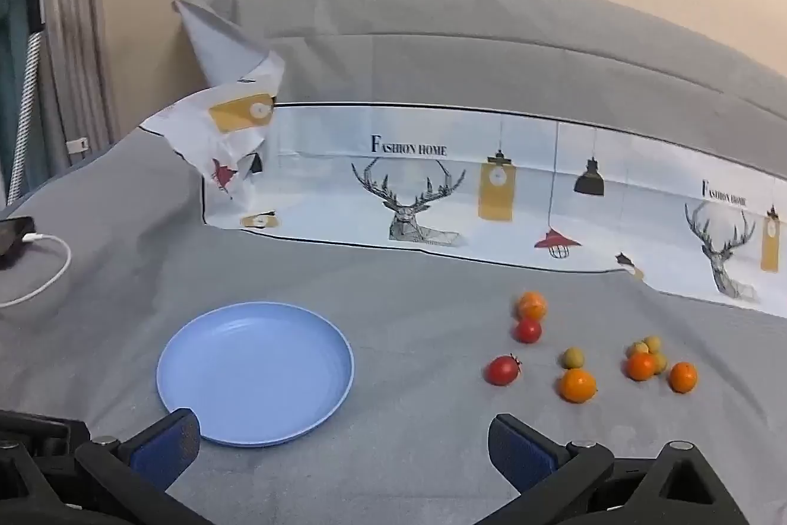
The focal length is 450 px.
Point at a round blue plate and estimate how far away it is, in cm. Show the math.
Location: (261, 374)
Endpoints: (156, 374), (354, 374)
Apparent span = 354 - 156 = 198 px
Actual span: about 19.7 cm
Depth = focal length * actual span / apparent span = 450 * 19.7 / 198 = 44.8 cm
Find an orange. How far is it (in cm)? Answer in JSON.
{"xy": [683, 377], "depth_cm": 40.8}
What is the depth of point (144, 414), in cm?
39.5
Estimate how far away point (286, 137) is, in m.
0.729
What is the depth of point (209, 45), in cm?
66.4
